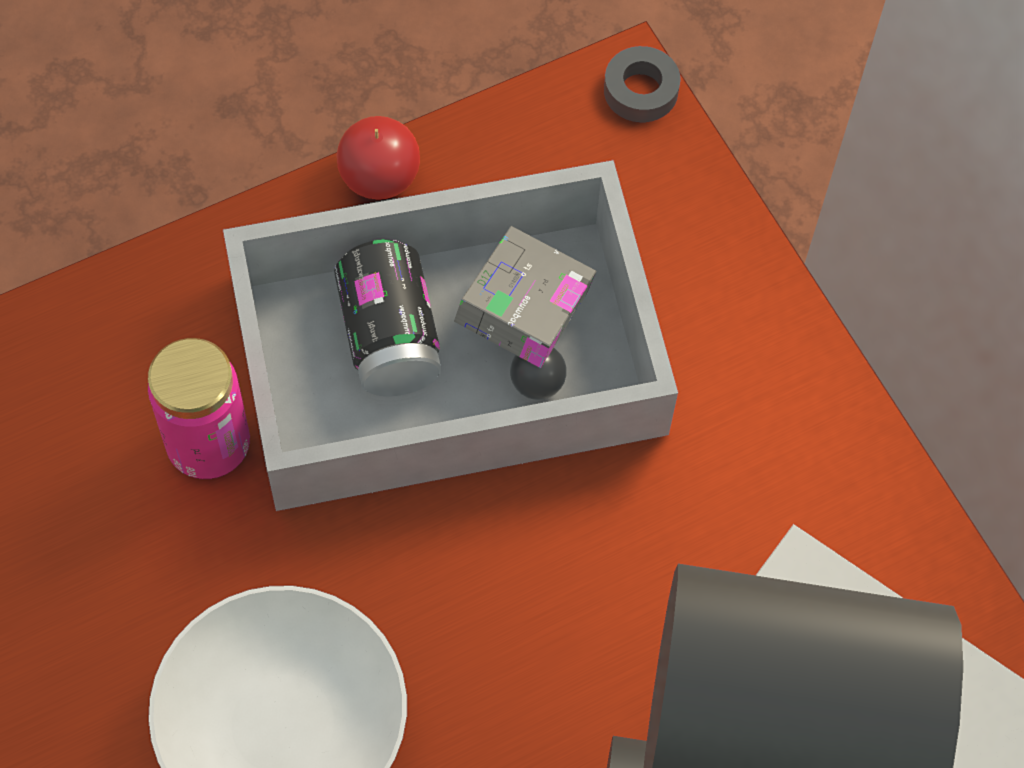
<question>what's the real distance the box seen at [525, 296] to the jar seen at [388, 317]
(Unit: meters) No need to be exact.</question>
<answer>0.1 m</answer>
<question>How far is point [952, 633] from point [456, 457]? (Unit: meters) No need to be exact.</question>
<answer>0.8 m</answer>
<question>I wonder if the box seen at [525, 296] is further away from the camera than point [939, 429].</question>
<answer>No</answer>
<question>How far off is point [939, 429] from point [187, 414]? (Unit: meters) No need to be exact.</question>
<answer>1.1 m</answer>
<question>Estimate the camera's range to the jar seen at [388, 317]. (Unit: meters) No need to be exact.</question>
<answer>1.5 m</answer>
